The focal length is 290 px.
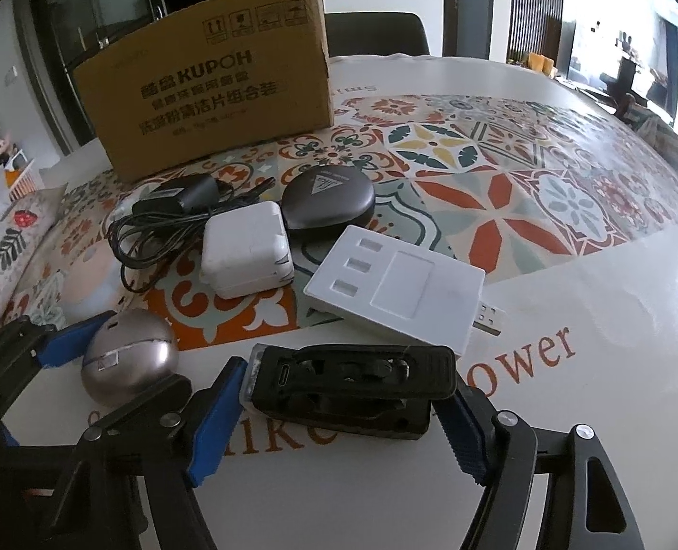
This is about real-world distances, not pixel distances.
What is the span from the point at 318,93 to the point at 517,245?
0.661 ft

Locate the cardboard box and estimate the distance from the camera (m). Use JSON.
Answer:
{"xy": [208, 94], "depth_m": 0.200}

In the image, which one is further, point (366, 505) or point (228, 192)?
point (228, 192)

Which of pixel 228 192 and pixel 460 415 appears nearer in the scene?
pixel 460 415

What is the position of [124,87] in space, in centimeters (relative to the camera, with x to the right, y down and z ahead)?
(-18.7, -16.7, 16.5)

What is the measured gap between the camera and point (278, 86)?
210 millimetres

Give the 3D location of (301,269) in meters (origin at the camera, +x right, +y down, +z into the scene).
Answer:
(-0.021, -0.003, 0.160)

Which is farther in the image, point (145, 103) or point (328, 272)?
point (145, 103)

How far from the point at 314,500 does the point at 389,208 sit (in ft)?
0.552

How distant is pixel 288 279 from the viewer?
14.9 cm

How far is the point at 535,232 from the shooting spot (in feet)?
0.543

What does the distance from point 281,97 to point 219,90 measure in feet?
0.180

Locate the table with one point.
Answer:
[587,368]

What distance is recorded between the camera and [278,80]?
20.5 centimetres

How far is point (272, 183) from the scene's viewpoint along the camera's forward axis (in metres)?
0.211

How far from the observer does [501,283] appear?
0.145 m

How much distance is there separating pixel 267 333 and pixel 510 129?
0.325 m

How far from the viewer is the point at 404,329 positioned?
0.117 m

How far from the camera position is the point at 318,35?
179 millimetres
